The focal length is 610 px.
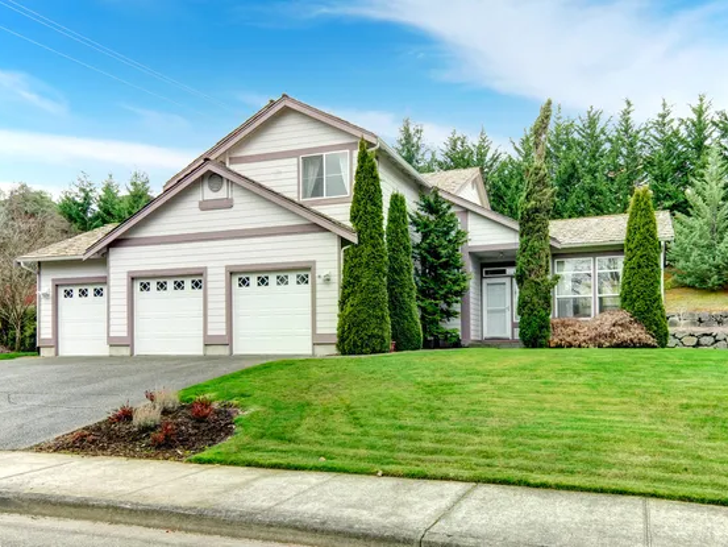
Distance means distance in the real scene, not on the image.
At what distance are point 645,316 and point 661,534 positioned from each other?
13127mm

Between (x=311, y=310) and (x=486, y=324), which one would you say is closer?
(x=311, y=310)

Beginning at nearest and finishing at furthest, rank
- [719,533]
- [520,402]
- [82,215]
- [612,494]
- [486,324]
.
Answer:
[719,533]
[612,494]
[520,402]
[486,324]
[82,215]

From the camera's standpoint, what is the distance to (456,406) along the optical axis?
846 cm

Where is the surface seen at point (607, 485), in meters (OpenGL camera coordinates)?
(2.31, -2.01, -5.82)

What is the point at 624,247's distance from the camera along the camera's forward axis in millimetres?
17702

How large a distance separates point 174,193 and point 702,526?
1470 cm

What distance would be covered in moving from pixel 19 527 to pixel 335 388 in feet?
17.1

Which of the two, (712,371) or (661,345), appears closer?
(712,371)

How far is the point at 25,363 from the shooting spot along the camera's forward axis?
16.5 m

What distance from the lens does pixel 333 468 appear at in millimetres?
6684

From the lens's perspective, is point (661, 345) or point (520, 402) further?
point (661, 345)

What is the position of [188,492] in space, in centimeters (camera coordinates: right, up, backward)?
(-171, -213, -592)

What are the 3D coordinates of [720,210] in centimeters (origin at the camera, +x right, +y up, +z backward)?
(1443, 256, -2485)

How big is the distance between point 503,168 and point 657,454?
29.6 m

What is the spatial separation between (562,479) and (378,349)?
873 centimetres

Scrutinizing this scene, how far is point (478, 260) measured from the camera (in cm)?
2071

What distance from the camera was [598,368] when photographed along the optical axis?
34.7ft

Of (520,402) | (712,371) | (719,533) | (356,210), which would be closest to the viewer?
(719,533)

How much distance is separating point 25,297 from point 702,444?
24.6 meters

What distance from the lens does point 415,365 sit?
11.4 meters

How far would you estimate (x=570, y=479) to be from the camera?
605cm

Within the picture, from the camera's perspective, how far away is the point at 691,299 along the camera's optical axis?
2354 centimetres
